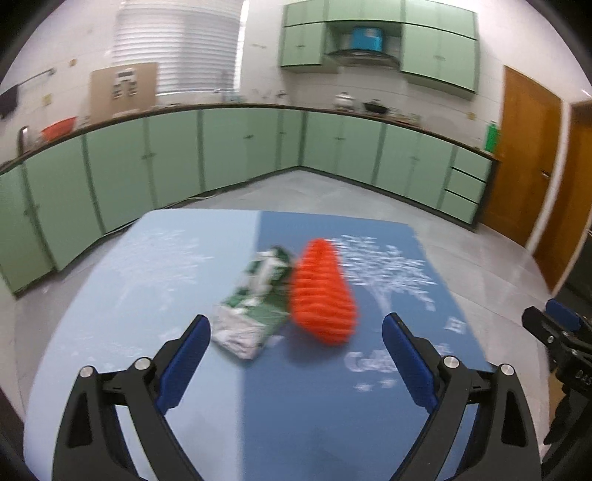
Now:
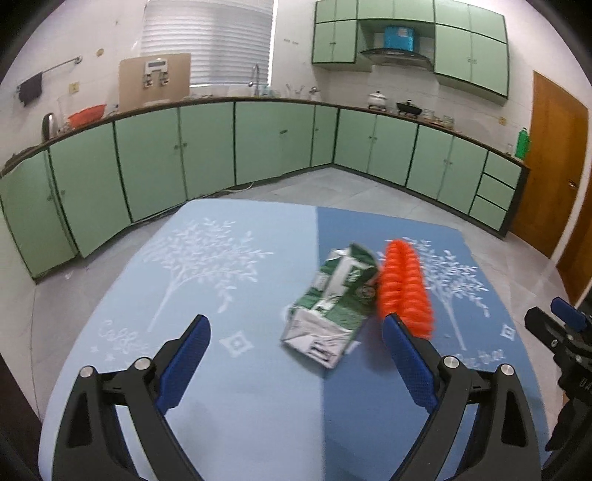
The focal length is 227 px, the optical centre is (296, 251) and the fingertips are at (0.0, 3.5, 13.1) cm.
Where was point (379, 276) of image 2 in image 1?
[296, 274]
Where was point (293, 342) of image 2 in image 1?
[215, 335]
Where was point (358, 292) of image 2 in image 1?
[279, 290]
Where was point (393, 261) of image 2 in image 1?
[310, 259]
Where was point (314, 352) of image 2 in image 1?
[230, 344]
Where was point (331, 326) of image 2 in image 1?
[245, 321]
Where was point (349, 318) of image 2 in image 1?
[272, 314]
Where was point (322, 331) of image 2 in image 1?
[237, 325]
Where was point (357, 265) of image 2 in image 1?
[279, 264]
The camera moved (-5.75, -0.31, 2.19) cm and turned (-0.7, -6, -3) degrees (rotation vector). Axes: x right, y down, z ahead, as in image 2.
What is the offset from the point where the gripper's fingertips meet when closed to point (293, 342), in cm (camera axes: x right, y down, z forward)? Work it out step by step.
Same point in image 1: (215, 335)
Lens distortion: too large to triangulate
Depth by eye: about 18.5 cm
Right of the camera: about -0.2 cm
Down from the camera: about 7.8 cm
From the fingertips = (right, down, depth) - fingertips = (-0.2, 7.8, 18.5) - (0.0, 3.5, 13.1) = (-0.2, 4.3, 5.4) cm
Between the fingers? no
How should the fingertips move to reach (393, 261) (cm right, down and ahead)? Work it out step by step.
Same point in image 1: (310, 259)
Lens distortion: too large to triangulate
Depth by eye: about 20.4 cm
Right of the camera: about 9.4 cm
Down from the camera: about 1.0 cm
From the fingertips = (right, down, depth) - fingertips = (9.4, 1.0, 20.4) - (0.0, 3.5, 13.1) = (9.4, -2.5, 7.3) cm
Between the fingers? no
